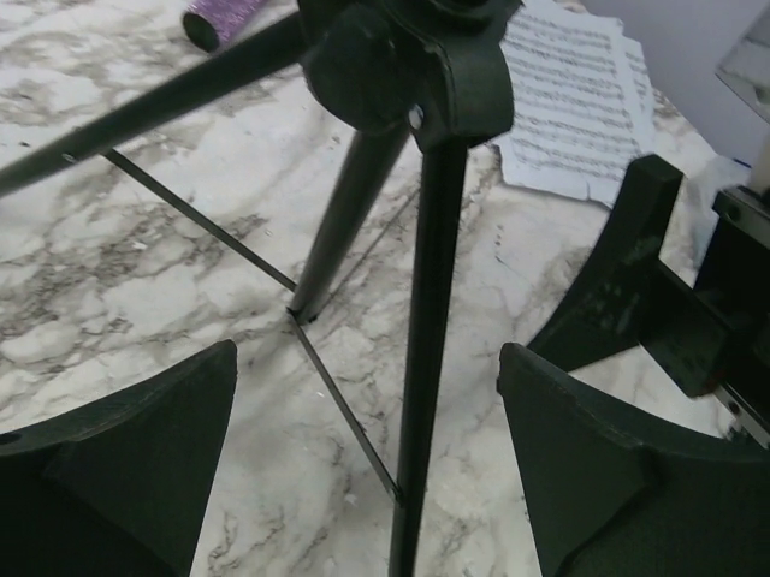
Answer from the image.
**Question:** Of the two sideways gaps around the purple glitter microphone, is the gap to the left border the smaller one?
**Answer:** yes

**Question:** To slip past the purple glitter microphone without contact, should the gripper travel along the right or left part of the frame?
**Answer:** right

